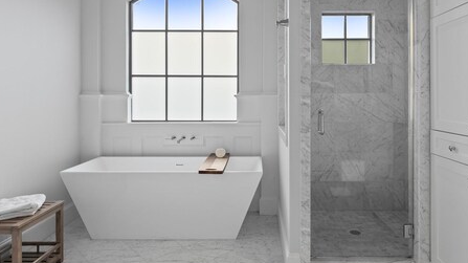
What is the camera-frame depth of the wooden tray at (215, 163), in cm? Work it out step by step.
Opposite edges: (198, 172), (229, 154)
Real size across the view ~ 30.3 cm
Apparent size = sqrt((229 - 198)**2 + (172 - 154)**2) = 36 px
Focal length ~ 370 px
Depth = focal length * real size / apparent size = 370 * 30.3 / 36 = 311.4 cm
